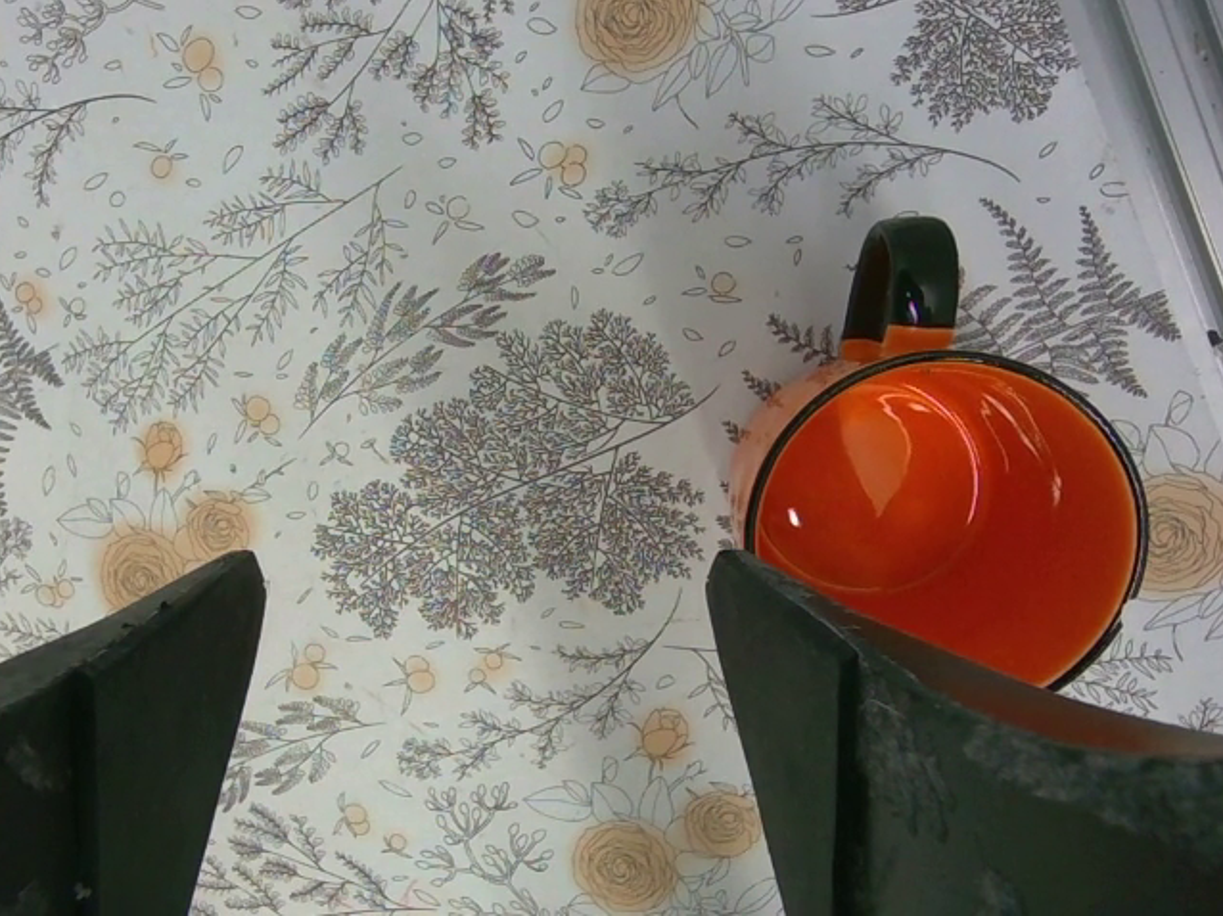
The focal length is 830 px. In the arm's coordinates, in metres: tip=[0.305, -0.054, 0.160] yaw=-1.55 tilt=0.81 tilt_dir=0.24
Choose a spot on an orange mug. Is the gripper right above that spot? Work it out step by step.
Orange mug: pixel (936, 483)
Where the gripper would land: (581, 478)
Offset right in the image ≈ 0.114 m
Offset up in the image ≈ 0.002 m
Image right, in the arm's axes = (cos(yaw), sin(yaw)) = (cos(-1.55), sin(-1.55)) = (0.021, -1.000)
Image up, in the arm's axes = (-sin(yaw), cos(yaw)) = (1.000, 0.021)
Move = offset right * image right + offset up * image up = 0.114 * (0.021, -1.000) + 0.002 * (1.000, 0.021) = (0.004, -0.114) m
Target = tip + move = (0.305, -0.054) + (0.004, -0.114) = (0.309, -0.168) m
Distance to move = sqrt(0.004^2 + (-0.114)^2) = 0.114 m
Lined up (within 0.02 m)? 0.114 >= 0.02, so no
